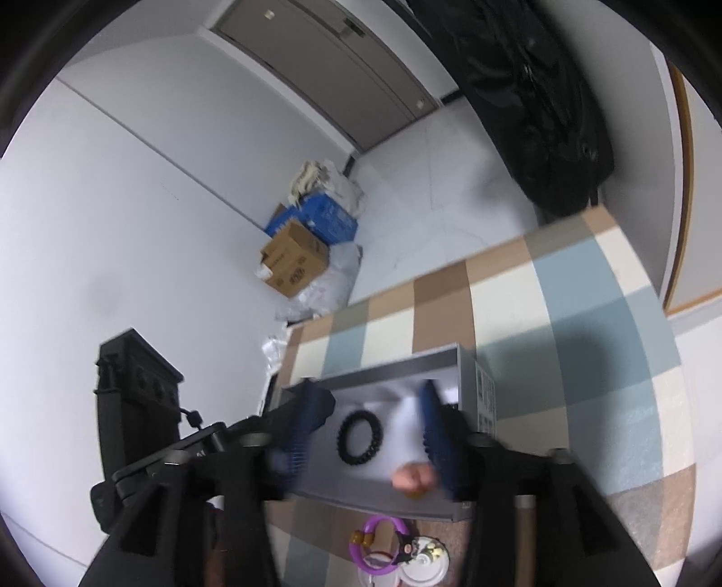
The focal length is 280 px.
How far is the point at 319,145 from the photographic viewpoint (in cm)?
197.3

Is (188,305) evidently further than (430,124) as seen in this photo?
No

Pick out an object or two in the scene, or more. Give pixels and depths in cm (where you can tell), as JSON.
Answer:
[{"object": "black coil tie", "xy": [360, 438]}, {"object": "pink ornament", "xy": [412, 479], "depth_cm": 16.7}]

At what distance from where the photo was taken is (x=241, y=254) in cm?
120.0

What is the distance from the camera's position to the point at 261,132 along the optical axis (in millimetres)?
1490

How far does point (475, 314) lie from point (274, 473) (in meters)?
0.207

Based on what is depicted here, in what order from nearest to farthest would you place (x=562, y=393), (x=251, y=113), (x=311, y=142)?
(x=562, y=393), (x=251, y=113), (x=311, y=142)

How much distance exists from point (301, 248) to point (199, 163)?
30.83 inches

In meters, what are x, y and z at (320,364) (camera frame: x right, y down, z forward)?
(-0.061, 0.064, 0.341)

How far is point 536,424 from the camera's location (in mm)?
147

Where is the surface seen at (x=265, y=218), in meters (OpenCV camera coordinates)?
(-0.559, -0.510, 1.366)

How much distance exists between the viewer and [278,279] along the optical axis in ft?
3.867

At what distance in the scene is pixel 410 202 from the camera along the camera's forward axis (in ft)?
4.177

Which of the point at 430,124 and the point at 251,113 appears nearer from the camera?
the point at 251,113

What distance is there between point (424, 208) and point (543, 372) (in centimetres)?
114.0

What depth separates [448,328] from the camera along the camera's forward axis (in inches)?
9.54

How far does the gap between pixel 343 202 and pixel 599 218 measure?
4.735 ft

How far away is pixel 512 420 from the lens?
0.161 metres
